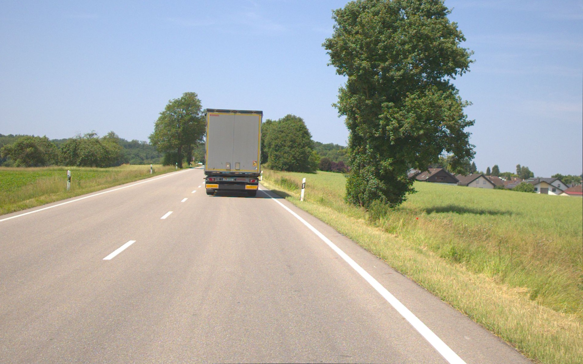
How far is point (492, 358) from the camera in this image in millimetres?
8301

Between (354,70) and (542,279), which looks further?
(354,70)

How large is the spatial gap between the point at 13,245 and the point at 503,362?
12461mm

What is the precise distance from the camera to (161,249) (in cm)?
1842

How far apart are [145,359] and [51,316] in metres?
2.59

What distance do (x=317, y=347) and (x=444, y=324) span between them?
1844mm

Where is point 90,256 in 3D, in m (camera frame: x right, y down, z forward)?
(-3.25, 1.26, 16.94)

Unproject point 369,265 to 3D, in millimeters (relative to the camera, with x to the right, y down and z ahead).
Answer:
(1215, 1324, 15819)

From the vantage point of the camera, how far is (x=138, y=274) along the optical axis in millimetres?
14389

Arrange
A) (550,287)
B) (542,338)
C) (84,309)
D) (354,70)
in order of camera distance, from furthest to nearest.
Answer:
(354,70) → (550,287) → (84,309) → (542,338)

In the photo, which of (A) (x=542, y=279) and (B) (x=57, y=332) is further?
(A) (x=542, y=279)

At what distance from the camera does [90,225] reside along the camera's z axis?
24369 mm

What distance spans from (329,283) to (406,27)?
32351 millimetres

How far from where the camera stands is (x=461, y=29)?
144ft

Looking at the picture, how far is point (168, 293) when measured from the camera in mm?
12273

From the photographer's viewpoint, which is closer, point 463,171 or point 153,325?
point 153,325

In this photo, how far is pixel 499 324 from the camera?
9.70m

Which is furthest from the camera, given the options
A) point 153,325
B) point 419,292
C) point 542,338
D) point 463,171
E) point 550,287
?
point 463,171

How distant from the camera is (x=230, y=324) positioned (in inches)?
394

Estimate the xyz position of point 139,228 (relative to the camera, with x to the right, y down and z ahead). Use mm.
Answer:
(-3422, 1148, 23786)

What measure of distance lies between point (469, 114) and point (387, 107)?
131 inches

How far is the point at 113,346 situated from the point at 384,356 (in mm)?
2270

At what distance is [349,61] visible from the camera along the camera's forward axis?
45.2m
